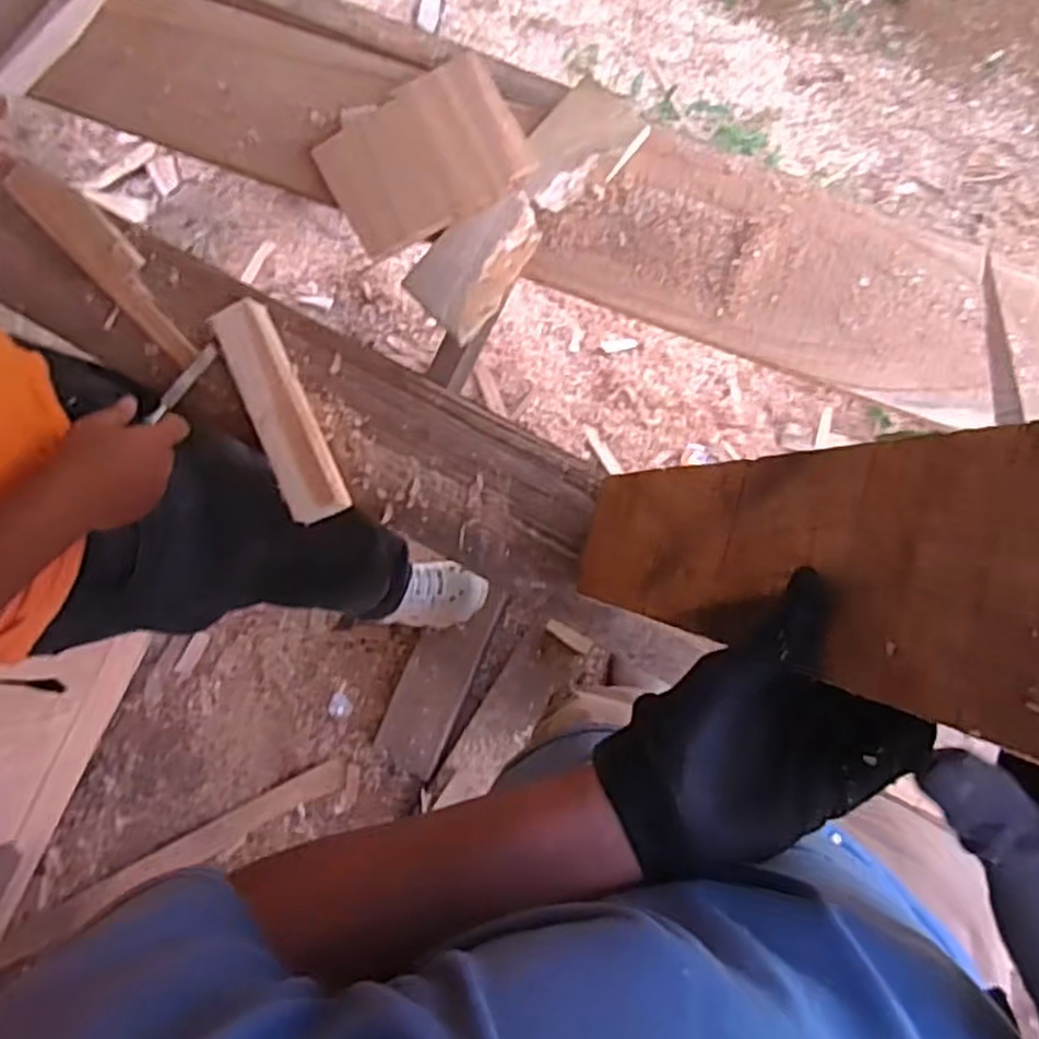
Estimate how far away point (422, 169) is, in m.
0.789
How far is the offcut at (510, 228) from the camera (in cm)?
79.9
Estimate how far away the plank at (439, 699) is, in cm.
142.4
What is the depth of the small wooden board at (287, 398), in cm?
80.6
